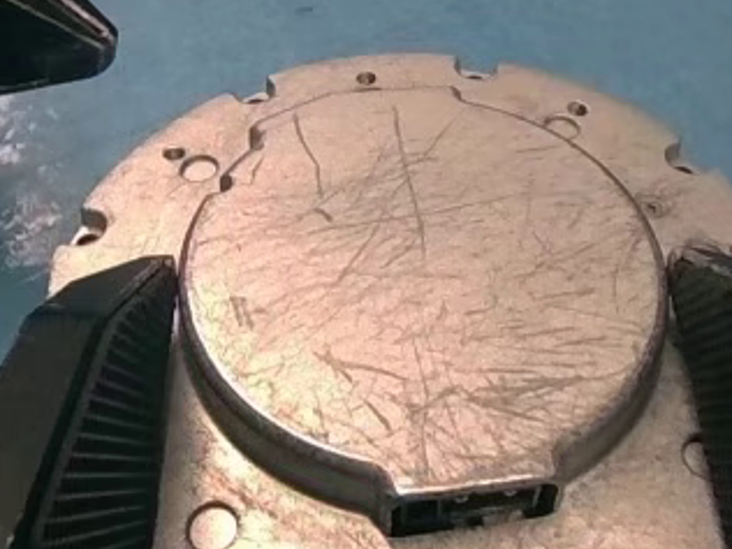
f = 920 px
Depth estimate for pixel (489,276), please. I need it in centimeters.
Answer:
about 10.0cm
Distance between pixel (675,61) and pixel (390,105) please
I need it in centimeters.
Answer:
about 12.0cm
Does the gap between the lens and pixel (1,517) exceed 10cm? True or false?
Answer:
false
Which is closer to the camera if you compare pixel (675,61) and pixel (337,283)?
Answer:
pixel (337,283)
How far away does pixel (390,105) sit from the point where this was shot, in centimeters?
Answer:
about 11.9cm
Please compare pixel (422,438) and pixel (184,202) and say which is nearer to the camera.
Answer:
pixel (422,438)
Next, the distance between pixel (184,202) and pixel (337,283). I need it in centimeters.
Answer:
about 2.7cm
